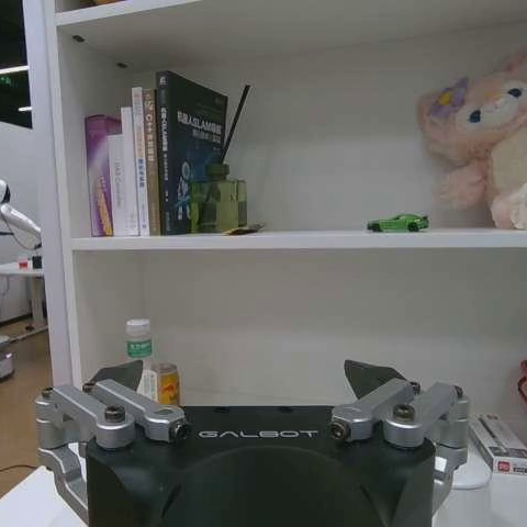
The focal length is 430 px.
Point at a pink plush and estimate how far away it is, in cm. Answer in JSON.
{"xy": [502, 125], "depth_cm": 62.3}
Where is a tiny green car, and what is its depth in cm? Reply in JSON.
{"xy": [402, 222], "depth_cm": 59.7}
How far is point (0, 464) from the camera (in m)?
2.004
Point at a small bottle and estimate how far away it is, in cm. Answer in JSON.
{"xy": [138, 332], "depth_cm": 70.9}
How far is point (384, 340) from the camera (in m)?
0.808
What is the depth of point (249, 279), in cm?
87.3
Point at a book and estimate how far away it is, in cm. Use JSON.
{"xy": [190, 109], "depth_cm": 73.0}
